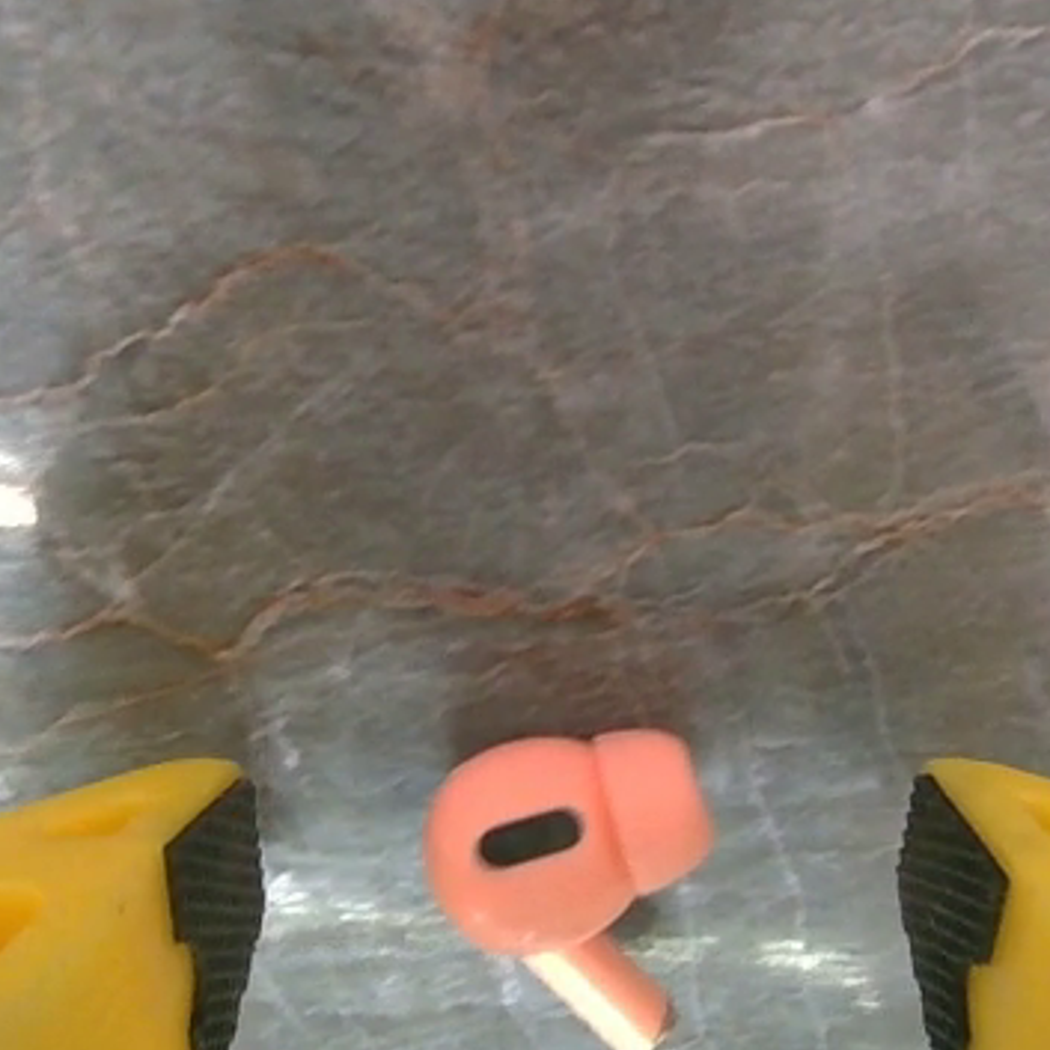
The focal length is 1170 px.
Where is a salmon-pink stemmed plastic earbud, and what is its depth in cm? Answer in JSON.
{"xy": [548, 831], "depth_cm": 8.5}
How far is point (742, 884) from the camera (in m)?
0.101
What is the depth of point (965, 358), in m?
0.083
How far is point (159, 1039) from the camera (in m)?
0.074
